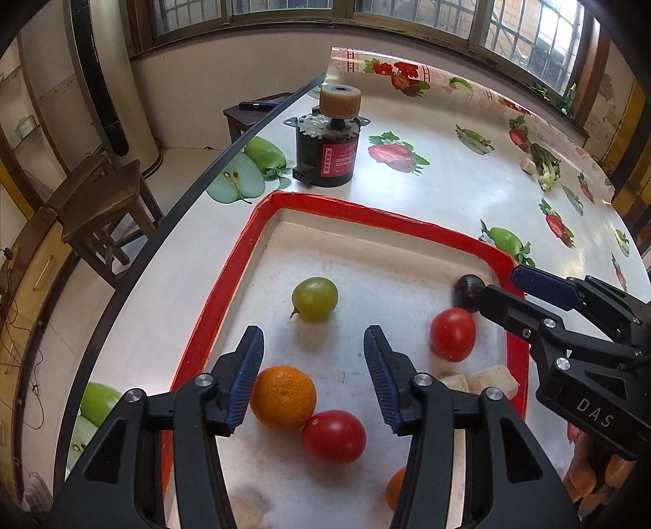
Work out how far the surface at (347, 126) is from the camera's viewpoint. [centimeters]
about 19.3 cm
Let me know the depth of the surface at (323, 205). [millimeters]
about 178 mm
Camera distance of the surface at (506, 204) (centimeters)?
about 23.4 cm
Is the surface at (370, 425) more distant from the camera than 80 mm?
yes
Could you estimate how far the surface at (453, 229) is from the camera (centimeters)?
about 20.6 cm
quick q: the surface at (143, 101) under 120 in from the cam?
yes
